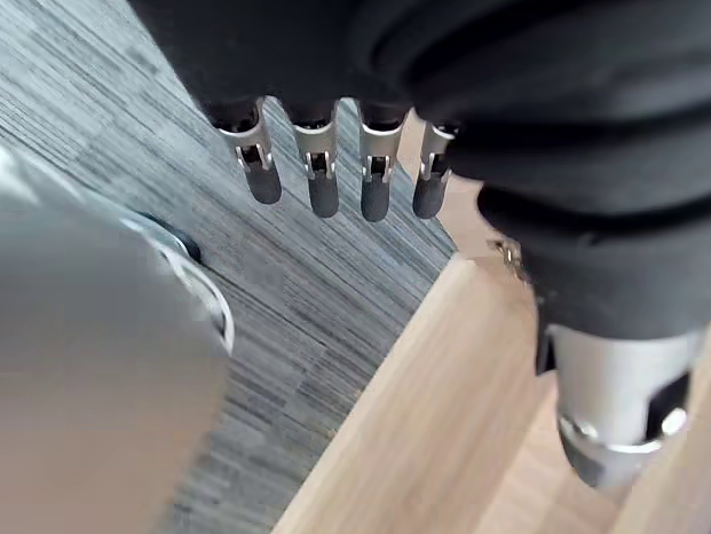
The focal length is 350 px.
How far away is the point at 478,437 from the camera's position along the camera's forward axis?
2.205 ft

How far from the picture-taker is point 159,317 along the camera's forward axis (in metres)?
0.146

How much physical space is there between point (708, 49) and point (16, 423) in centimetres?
16.0

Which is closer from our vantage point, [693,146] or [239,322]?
[693,146]

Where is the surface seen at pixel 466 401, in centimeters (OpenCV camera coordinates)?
(21.6, 26.1, 66.2)

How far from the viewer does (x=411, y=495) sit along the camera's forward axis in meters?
0.627

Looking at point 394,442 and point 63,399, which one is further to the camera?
point 394,442

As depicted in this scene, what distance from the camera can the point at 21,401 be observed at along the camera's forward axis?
0.102 metres

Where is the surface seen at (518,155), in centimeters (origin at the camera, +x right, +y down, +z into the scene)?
(2.1, -1.5, 4.6)

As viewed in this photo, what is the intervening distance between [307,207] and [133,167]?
0.850ft

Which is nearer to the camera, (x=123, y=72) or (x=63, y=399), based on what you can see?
(x=63, y=399)

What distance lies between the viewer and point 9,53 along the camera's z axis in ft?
1.532

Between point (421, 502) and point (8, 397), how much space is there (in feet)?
2.314

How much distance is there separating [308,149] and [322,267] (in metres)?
0.501

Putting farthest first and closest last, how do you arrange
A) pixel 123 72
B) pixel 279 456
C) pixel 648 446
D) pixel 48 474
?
1. pixel 279 456
2. pixel 123 72
3. pixel 48 474
4. pixel 648 446

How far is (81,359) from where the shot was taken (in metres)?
0.116

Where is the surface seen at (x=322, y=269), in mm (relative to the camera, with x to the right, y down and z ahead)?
(-59, 5, 626)

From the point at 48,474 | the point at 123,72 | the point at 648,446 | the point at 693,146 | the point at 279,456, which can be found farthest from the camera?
the point at 279,456

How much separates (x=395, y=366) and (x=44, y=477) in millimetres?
572

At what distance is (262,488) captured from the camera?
59.6 centimetres

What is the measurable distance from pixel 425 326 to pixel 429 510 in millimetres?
348

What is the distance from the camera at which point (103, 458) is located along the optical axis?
118mm

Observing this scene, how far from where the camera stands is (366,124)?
0.379 feet
